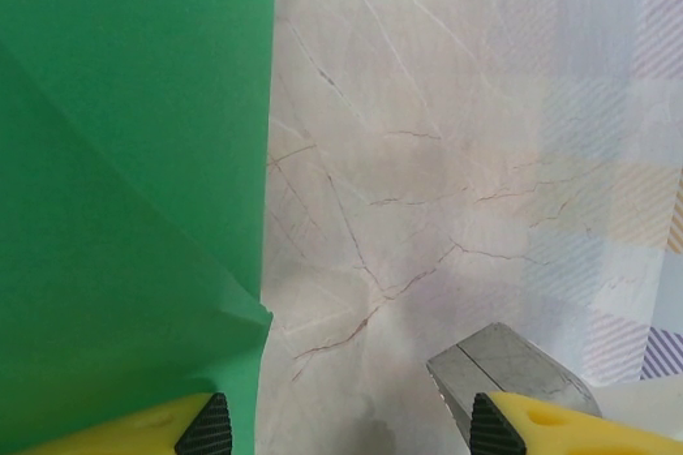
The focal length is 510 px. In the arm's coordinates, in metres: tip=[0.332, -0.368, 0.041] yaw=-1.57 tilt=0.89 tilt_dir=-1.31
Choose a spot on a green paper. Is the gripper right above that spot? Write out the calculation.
Green paper: at (104, 52)
Where the gripper would land: (264, 376)
Offset right in the image ≈ -0.027 m
Offset up in the image ≈ 0.063 m
Image right, in the arm's axes = (cos(yaw), sin(yaw)) = (cos(-1.57), sin(-1.57)) = (0.001, -1.000)
Image up, in the arm's axes = (-sin(yaw), cos(yaw)) = (1.000, 0.001)
Move = offset right × image right + offset up × image up = -0.027 × (0.001, -1.000) + 0.063 × (1.000, 0.001) = (0.063, 0.027) m
Goal = tip + move = (0.332, -0.368) + (0.063, 0.027) = (0.395, -0.341) m
Distance to move = √(0.063² + 0.027²) = 0.069 m
Lined up (within 0.02 m)? 0.069 ≥ 0.02, so no
